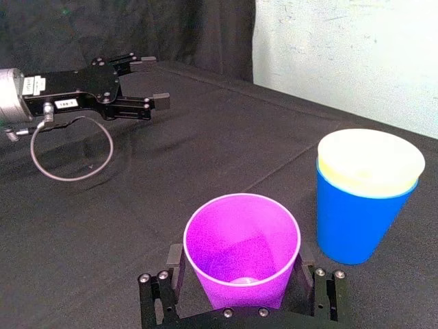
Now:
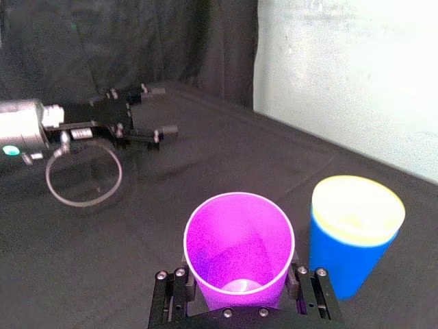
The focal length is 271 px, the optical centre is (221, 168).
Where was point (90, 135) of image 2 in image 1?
[76, 105]
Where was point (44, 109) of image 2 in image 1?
[25, 79]
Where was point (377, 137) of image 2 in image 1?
[385, 107]
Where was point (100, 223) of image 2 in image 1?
[92, 199]
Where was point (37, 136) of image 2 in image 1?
[18, 107]
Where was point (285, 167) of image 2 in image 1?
[287, 136]
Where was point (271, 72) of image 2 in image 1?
[271, 47]
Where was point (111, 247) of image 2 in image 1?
[103, 223]
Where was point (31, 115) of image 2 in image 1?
[9, 84]
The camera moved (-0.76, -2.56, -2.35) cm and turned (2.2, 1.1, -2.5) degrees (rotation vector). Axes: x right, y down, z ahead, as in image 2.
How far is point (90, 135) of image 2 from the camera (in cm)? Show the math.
Match in image 1: (76, 105)
Lens distortion: small
Corrected for the turn = (76, 105) rotated by (-2.2, -1.1, 2.5) degrees = (73, 109)
Parallax in y = 109 - 135 = -26 px
Pixels from centre = 109 - 168 = -59 px
Depth = (focal length * move down - pixels from centre * move ahead) / parallax = (271 * (-2.56) - (-59) * (-2.35)) / (-26) = (-693.76 - 138.65) / (-26) = -832.41 / (-26) = 32.0 cm
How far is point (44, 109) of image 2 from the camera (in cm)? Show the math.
Match in image 1: (25, 79)
Lens distortion: small
Corrected for the turn = (25, 79) rotated by (-2.2, -1.1, 2.5) degrees = (23, 81)
Parallax in y = 81 - 109 = -28 px
Pixels from centre = 81 - 168 = -87 px
Depth = (focal length * move down - pixels from centre * move ahead) / parallax = (271 * (-2.56) - (-87) * (-2.35)) / (-28) = (-693.76 - 204.45) / (-28) = -898.21 / (-28) = 32.1 cm
